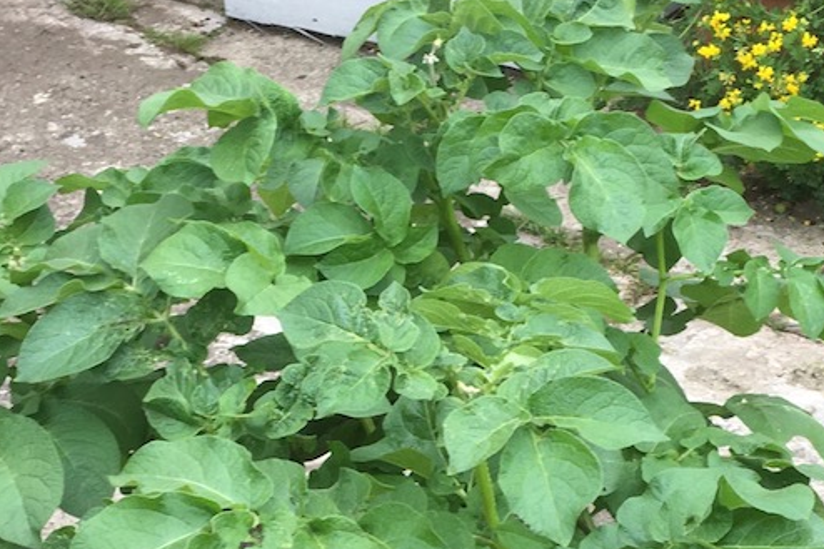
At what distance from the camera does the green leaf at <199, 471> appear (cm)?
It's roughly 108.8 cm from the lens.
